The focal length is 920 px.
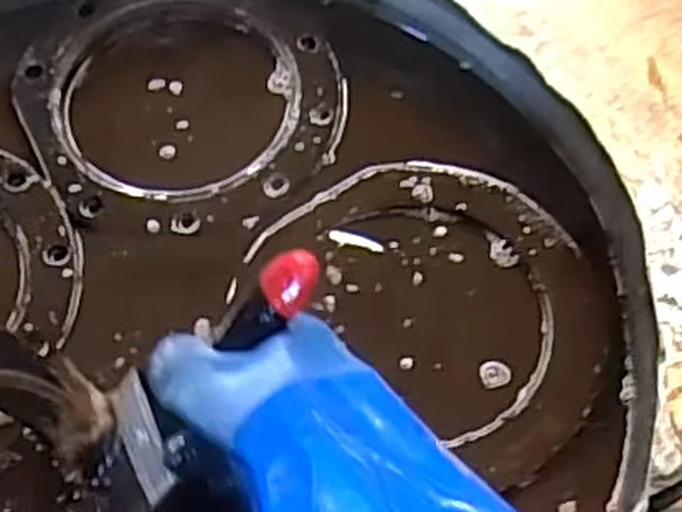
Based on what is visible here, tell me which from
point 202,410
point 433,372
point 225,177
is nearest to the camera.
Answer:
point 202,410

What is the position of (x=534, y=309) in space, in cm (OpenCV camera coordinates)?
(11.6, 3.2, 55.9)

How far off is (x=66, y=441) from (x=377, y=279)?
0.674 ft

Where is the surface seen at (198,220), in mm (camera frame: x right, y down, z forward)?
(-92, -23, 593)

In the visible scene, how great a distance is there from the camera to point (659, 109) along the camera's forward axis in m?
1.11

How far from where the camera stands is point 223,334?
0.45 m

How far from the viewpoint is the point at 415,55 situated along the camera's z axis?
0.72 m

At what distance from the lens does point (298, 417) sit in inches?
14.23

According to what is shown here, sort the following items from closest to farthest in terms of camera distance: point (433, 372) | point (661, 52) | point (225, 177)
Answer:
1. point (433, 372)
2. point (225, 177)
3. point (661, 52)

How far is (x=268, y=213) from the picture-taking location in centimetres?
59.6

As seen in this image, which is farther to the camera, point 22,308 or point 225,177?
point 225,177

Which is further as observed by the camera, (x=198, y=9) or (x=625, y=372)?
(x=198, y=9)

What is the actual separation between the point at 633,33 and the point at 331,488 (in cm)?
101.3

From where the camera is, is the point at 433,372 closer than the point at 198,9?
Yes

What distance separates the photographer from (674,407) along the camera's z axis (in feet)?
2.97

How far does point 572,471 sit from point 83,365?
283mm

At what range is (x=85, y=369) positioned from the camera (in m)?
0.53

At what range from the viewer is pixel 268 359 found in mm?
407

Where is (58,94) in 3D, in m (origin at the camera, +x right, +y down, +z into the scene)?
(-0.195, -0.111, 0.632)

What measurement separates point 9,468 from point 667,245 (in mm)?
743

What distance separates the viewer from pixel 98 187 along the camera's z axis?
60.1 cm

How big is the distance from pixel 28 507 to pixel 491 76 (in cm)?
40.4

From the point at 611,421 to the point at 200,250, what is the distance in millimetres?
268
